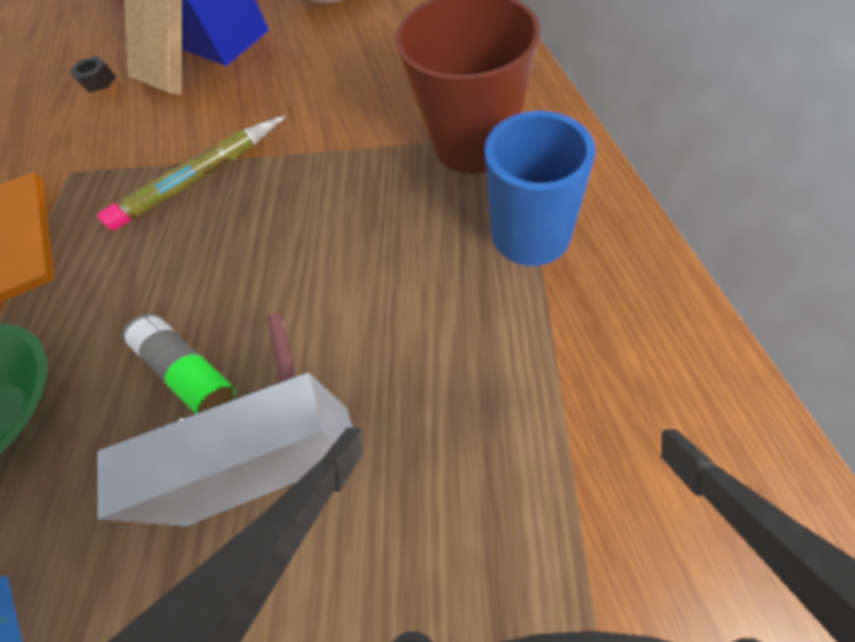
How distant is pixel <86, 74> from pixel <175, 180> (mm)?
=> 164 millimeters.
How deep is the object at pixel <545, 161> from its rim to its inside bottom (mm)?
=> 67 millimeters.
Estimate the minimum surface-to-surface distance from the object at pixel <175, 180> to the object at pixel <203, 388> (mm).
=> 91 millimeters.
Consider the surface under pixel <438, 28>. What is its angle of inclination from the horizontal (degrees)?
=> 81°.
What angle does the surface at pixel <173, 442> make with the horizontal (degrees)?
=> 0°.
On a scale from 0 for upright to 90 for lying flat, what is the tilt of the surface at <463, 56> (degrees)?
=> 9°.
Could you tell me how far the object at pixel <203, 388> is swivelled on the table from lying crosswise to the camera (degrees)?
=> 41°.
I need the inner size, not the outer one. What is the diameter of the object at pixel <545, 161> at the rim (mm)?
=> 46 millimeters.
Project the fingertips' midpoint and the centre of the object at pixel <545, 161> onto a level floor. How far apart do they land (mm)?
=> 147 millimeters.
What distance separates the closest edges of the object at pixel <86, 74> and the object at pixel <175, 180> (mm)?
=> 146 millimeters.
